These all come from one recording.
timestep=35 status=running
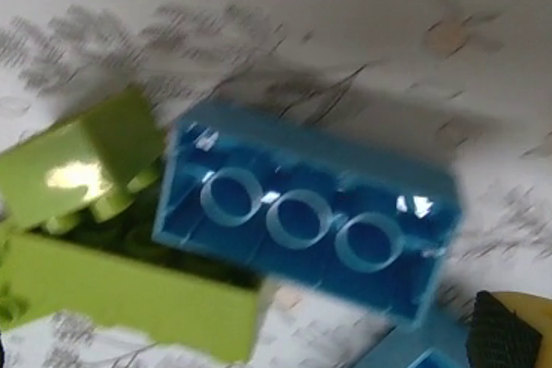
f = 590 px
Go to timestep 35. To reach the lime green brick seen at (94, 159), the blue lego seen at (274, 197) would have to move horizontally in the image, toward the left.
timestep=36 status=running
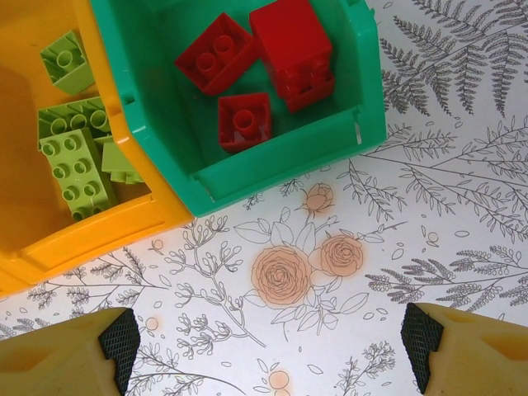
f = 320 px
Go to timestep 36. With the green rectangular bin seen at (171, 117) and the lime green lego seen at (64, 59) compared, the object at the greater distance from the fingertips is the lime green lego.
